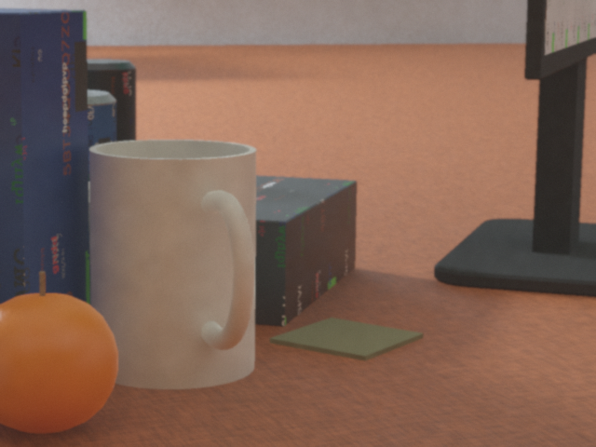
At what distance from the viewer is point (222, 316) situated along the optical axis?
68.3 cm

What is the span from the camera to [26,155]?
651mm

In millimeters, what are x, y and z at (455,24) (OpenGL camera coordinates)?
(455, 573, -4182)

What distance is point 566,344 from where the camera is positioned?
77.3 centimetres

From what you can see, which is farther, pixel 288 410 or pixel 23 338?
pixel 288 410

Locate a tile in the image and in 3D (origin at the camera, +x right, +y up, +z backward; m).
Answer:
[346,338], at (0.026, -0.061, -0.768)

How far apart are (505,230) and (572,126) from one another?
12.8 centimetres

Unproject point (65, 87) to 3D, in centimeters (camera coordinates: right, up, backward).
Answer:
(-10.9, 6.4, -68.3)

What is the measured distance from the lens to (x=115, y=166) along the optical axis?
66.9cm

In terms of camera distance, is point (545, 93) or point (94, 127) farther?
point (545, 93)

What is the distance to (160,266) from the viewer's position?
0.669 meters

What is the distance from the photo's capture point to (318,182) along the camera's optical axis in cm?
94.4

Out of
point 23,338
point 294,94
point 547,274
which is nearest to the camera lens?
point 23,338

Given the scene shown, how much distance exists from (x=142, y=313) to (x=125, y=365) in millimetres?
28

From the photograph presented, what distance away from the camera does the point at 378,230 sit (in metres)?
1.109

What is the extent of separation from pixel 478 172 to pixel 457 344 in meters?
0.689

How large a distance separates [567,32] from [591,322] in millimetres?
164

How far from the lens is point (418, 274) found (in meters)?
0.949
